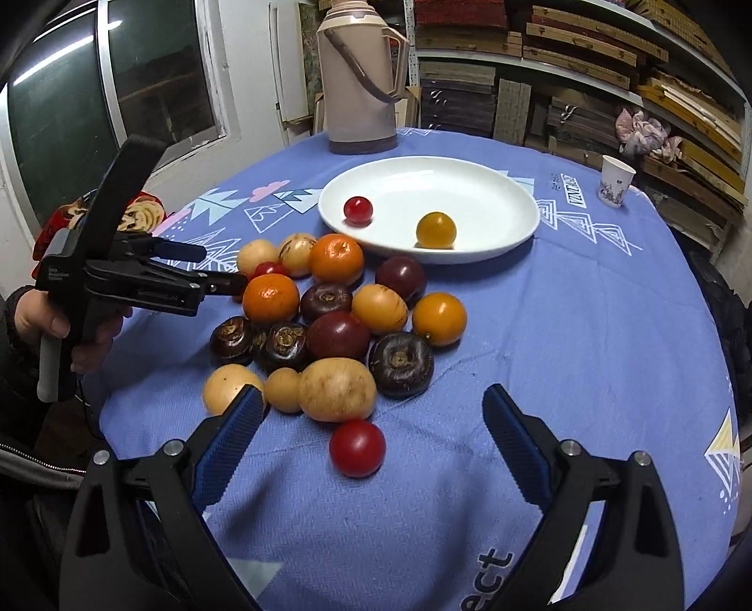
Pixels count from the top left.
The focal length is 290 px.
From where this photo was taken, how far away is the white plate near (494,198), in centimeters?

Around 34.0 cm.

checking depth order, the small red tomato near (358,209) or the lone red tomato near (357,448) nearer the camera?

It's the lone red tomato.

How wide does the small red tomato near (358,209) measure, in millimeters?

Approximately 32 mm.

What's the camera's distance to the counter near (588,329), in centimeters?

It's roughly 19.9 cm from the lens.

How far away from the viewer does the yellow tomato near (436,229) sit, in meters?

Close to 0.249 m.

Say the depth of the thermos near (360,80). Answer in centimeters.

Close to 42.0 cm.

